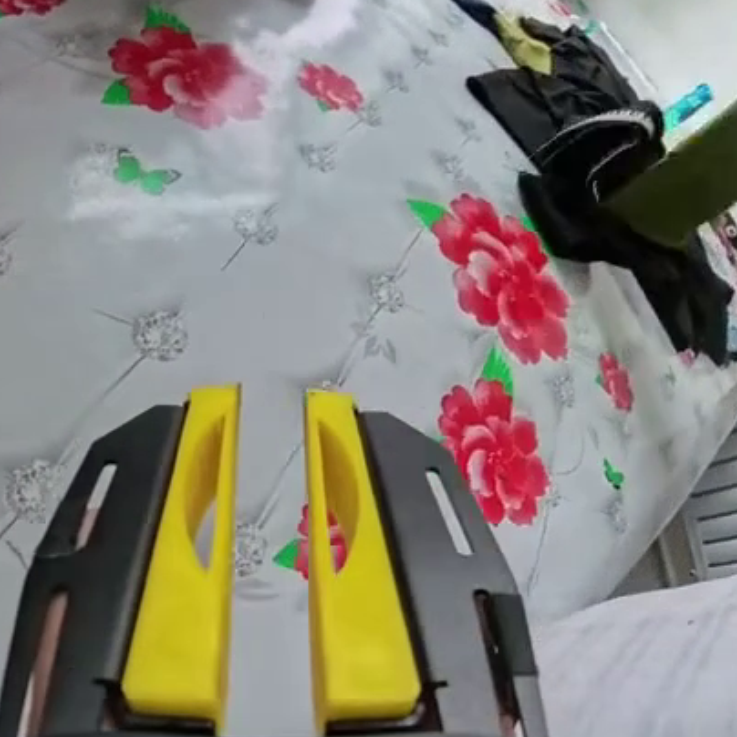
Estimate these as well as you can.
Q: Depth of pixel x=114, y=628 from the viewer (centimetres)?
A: 6.1 cm
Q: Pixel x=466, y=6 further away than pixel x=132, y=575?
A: Yes
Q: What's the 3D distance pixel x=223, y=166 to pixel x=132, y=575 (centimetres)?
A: 36.0 cm
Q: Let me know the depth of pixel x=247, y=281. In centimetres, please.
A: 33.9 cm
